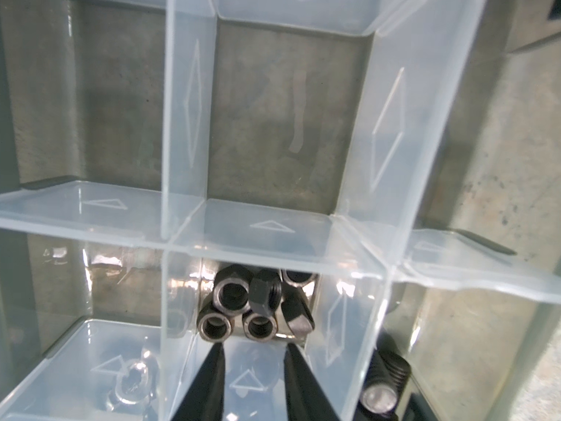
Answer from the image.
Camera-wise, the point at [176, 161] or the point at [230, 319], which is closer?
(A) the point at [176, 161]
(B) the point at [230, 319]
(A) the point at [176, 161]
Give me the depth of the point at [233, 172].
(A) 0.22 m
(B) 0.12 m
(B) 0.12 m
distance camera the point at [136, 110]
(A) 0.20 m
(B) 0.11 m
(B) 0.11 m
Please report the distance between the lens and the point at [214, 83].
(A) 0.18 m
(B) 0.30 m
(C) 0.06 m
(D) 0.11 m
(D) 0.11 m
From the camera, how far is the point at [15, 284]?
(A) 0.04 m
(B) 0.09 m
(B) 0.09 m
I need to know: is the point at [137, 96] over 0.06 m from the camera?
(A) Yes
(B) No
(A) Yes
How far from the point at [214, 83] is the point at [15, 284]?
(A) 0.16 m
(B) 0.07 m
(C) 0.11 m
(C) 0.11 m
